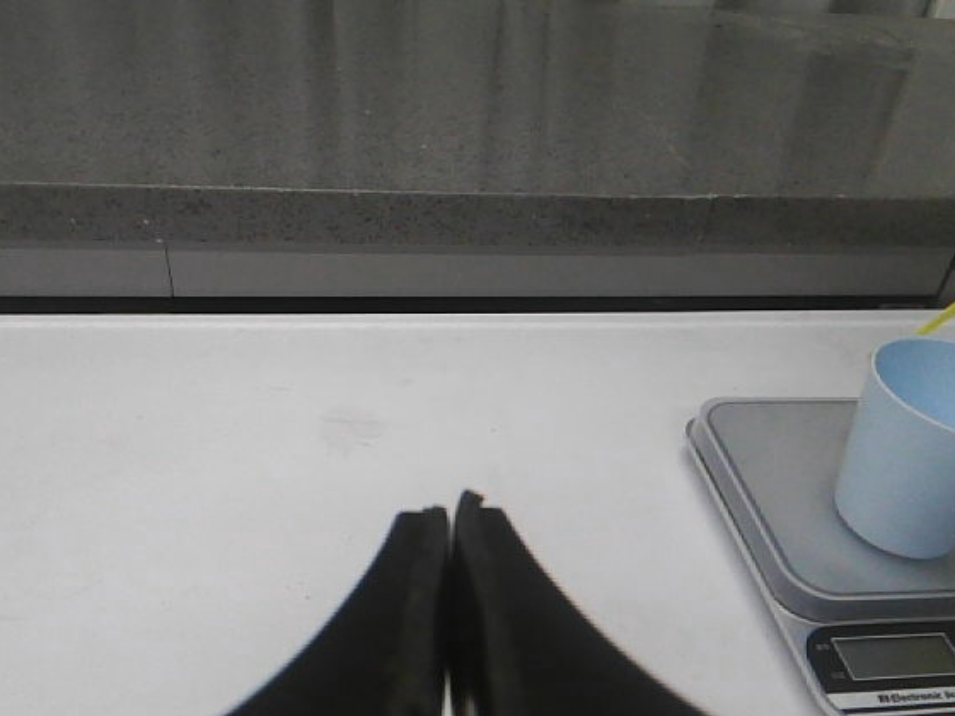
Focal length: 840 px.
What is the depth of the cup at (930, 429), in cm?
38.6
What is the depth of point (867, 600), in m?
0.374
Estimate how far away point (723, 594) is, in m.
0.409
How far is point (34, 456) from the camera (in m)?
0.444
